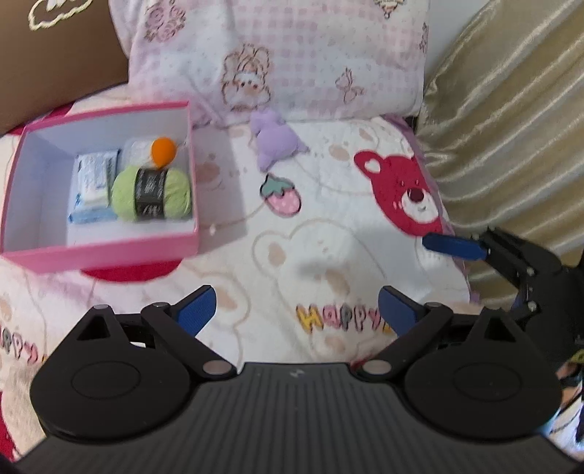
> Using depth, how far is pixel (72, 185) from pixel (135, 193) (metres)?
0.159
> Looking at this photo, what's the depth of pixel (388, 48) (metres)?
0.466
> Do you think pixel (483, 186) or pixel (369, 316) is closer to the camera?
pixel (369, 316)
